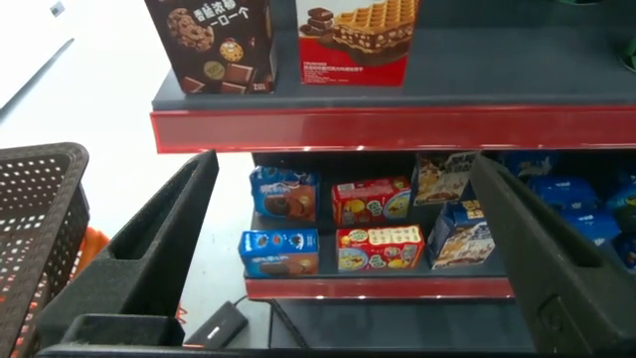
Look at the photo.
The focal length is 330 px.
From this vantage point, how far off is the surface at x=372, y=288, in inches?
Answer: 23.3 inches
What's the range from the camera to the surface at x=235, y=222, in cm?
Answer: 119.5 centimeters
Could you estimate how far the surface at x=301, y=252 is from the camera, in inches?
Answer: 21.0 inches
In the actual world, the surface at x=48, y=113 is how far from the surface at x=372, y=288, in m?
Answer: 1.721 meters
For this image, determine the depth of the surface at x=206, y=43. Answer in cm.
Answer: 26.4 centimeters
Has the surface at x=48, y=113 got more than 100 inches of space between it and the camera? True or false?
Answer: false
